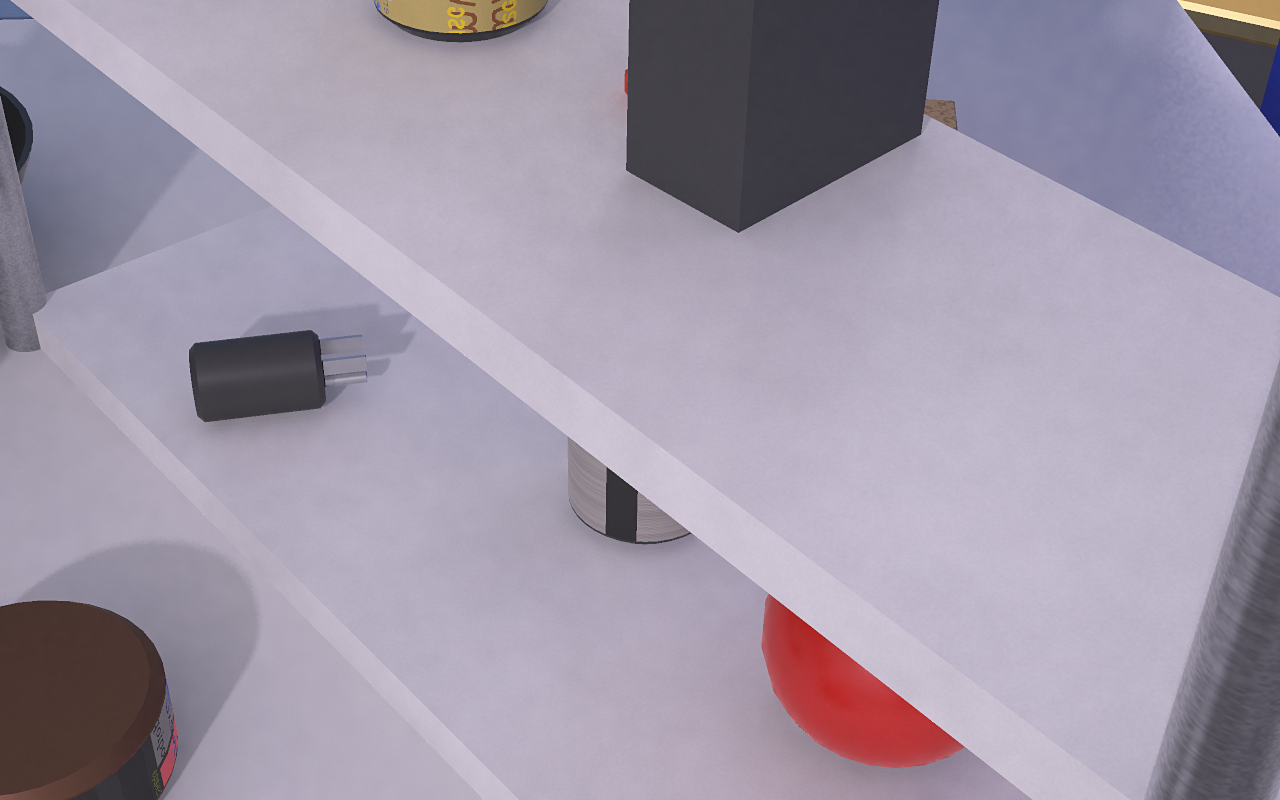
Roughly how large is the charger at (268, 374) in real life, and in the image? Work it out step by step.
Actual size ~ 6.2 cm
Edge pixels: (192, 383), (366, 363)
Size in pixels = sqrt((366 - 192)**2 + (383 - 363)**2) = 175 px
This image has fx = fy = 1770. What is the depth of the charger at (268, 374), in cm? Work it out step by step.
Distance from the camera = focal length * actual size / size in pixels = 1770 * 6.2 / 175 = 62.7 cm
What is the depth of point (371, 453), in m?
0.638
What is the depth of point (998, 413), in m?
0.390
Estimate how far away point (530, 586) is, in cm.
58.6
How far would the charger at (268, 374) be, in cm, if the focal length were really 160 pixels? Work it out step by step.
Distance from the camera = focal length * actual size / size in pixels = 160 * 6.2 / 175 = 5.7 cm
